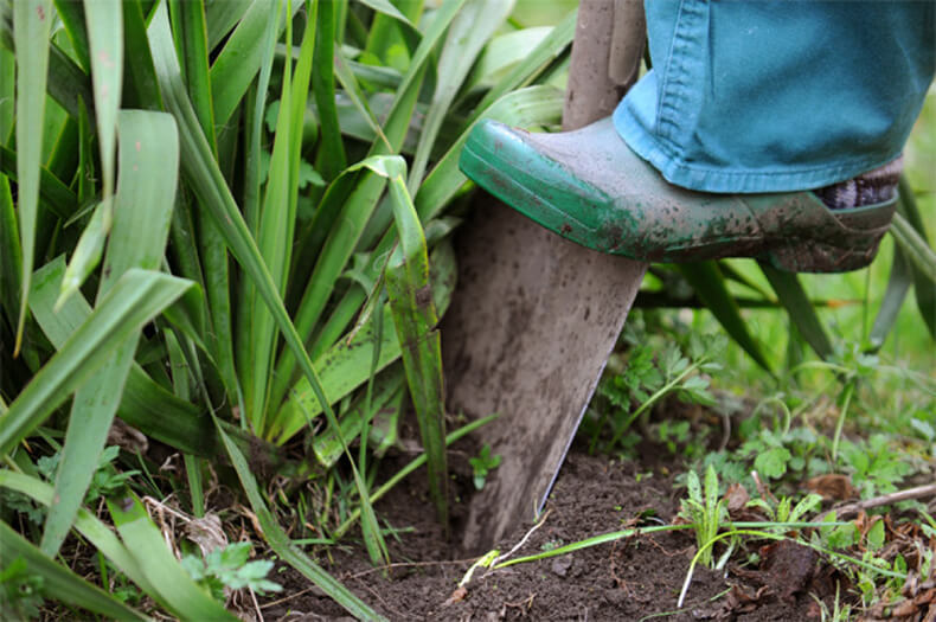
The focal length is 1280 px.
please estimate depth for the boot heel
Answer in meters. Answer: about 0.910 metres
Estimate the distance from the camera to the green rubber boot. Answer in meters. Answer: about 0.843 metres
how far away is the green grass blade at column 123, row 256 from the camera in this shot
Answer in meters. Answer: about 0.714 metres
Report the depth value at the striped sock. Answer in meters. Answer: about 0.884 metres
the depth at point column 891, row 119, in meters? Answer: about 0.848 metres
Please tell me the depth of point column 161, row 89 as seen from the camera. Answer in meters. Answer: about 0.768 metres
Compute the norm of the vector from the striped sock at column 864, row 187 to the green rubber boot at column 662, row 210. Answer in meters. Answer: about 0.152 metres
